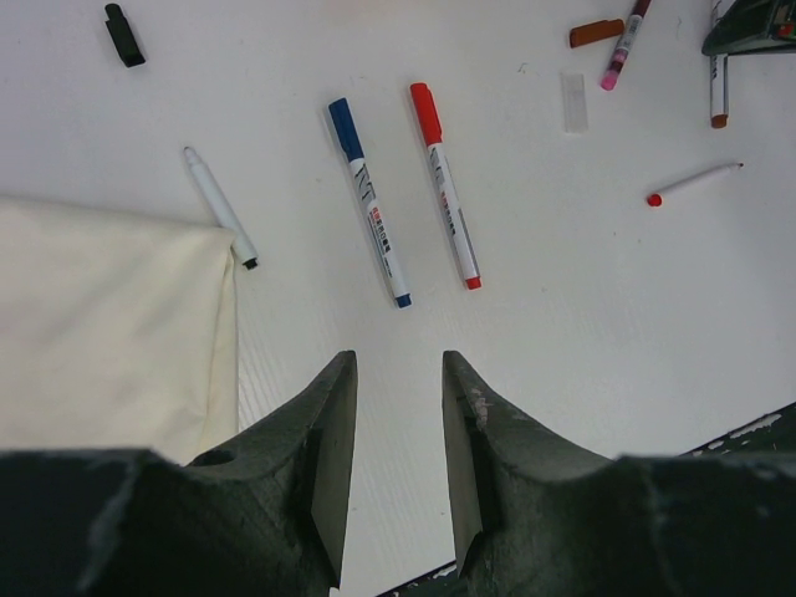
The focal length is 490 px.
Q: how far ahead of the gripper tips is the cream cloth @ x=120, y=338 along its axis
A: I'd say 7.8 cm.
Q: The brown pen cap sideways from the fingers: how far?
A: 14.0 cm right to line up with the brown pen cap.
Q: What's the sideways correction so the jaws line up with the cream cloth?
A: 16.0 cm left, roughly.
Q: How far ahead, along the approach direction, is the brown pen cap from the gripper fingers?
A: 28.5 cm more.
